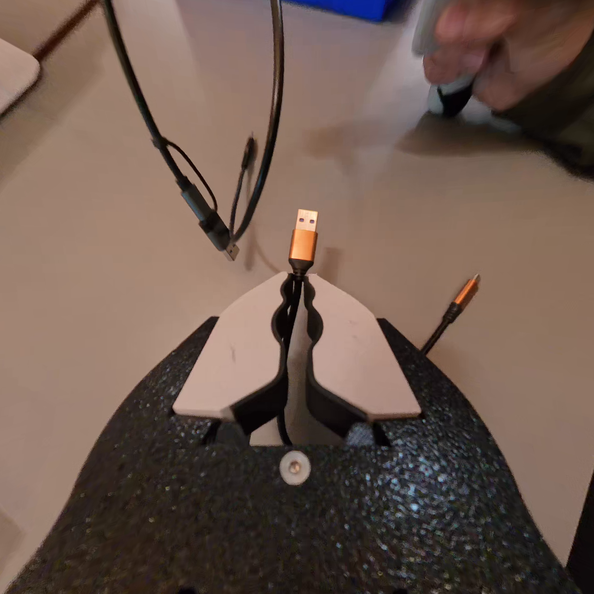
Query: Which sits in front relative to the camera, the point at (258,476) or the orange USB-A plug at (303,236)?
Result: the point at (258,476)
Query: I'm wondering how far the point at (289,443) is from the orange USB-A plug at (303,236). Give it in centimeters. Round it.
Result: 13 cm
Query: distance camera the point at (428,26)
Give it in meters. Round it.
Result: 0.13 m
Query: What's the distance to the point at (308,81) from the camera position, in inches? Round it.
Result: 9 in
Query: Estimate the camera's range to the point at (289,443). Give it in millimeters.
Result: 162 mm
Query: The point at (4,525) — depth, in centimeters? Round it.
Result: 16 cm
